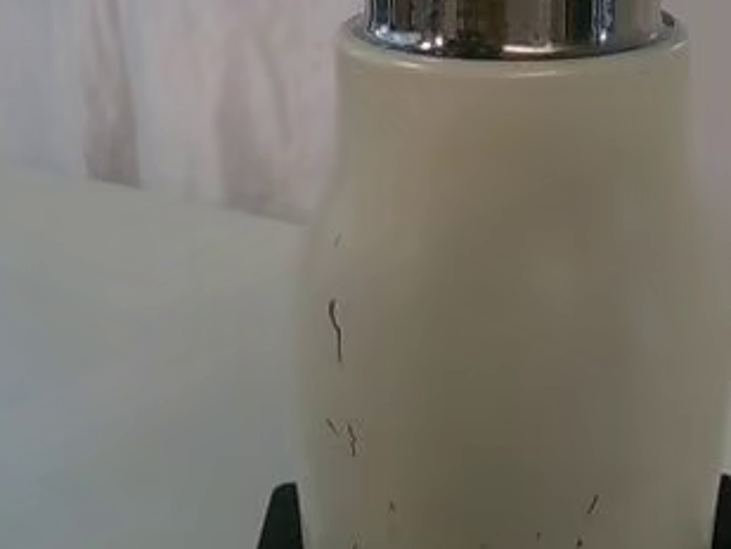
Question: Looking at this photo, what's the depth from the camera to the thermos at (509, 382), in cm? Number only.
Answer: 11.8

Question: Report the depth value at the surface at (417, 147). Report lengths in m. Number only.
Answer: 0.112

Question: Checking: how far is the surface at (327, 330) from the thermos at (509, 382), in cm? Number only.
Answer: 2.7

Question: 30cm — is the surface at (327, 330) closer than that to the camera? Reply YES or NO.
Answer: YES

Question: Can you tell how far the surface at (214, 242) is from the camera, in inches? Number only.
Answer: 22.3

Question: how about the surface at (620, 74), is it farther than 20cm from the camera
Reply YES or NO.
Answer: NO

